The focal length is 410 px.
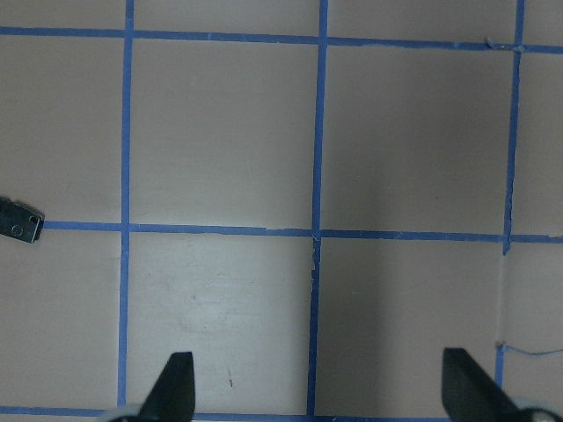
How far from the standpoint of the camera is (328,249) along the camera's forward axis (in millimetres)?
517

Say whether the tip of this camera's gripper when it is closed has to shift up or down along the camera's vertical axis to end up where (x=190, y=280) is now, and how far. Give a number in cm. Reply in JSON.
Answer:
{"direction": "down", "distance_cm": 2.9}

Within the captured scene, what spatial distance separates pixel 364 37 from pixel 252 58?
0.464 feet

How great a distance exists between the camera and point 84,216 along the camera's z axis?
0.511 metres

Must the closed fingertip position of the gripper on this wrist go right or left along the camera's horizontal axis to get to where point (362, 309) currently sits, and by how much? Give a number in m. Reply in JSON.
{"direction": "right", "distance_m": 0.088}

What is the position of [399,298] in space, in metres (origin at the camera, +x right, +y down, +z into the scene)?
(0.148, 0.110, 0.521)

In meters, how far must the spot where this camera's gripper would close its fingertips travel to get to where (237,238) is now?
0.362

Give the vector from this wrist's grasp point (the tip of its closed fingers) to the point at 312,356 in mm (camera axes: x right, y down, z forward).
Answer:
(24, 127, 361)

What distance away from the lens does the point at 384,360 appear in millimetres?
523

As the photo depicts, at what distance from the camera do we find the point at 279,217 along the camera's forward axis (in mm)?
514

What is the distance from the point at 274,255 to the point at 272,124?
16.5cm

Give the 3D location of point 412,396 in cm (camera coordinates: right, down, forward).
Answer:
(16.5, 23.7, 52.6)

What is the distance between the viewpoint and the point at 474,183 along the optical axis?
0.516 m

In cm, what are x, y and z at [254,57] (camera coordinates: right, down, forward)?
(-3.6, -19.2, 50.6)

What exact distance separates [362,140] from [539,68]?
24.1cm

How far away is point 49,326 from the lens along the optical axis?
0.515 metres

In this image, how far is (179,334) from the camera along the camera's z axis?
51.8 centimetres

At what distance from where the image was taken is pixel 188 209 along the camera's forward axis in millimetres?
512

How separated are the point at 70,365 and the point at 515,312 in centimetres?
57.2

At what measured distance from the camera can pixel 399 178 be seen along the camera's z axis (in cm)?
51.5

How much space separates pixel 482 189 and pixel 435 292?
0.144 metres

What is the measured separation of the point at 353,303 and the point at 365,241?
8.1 cm
